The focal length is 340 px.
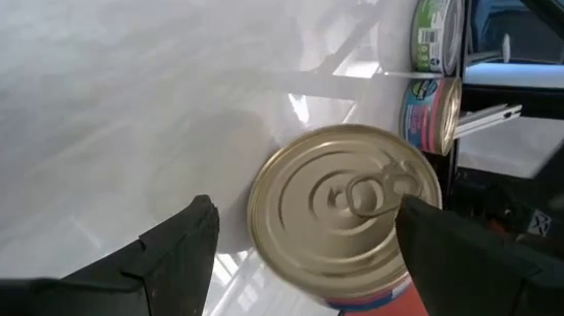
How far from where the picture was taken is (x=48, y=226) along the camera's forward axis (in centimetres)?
9.7

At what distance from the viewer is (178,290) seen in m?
0.073

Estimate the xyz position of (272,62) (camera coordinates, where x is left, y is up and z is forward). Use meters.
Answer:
(0.005, 0.049, 0.169)

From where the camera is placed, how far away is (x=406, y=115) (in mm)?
358

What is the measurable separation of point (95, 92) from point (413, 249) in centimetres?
10.5

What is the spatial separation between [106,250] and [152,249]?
0.188 ft

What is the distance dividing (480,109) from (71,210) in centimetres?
55.6

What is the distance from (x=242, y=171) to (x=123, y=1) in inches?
3.53

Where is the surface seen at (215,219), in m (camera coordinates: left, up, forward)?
(0.020, -0.018, 0.100)

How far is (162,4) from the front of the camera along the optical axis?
11.4cm

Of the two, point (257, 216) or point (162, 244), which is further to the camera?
point (257, 216)

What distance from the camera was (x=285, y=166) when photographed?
160 millimetres

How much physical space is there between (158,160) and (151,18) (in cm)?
5.0

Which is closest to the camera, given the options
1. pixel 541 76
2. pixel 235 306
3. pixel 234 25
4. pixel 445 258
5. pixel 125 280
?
pixel 125 280

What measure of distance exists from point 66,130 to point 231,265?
0.106 m

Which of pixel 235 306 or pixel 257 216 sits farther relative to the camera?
pixel 235 306

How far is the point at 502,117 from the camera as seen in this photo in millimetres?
487

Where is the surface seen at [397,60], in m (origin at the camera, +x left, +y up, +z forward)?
(-0.113, 0.095, 0.327)

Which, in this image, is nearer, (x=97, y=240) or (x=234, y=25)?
(x=97, y=240)

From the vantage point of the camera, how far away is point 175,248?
0.233ft

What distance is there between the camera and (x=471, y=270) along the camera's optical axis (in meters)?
0.071

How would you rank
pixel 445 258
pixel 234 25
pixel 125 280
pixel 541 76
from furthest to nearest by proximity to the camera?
pixel 541 76, pixel 234 25, pixel 445 258, pixel 125 280

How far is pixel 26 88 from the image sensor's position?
8.6 cm
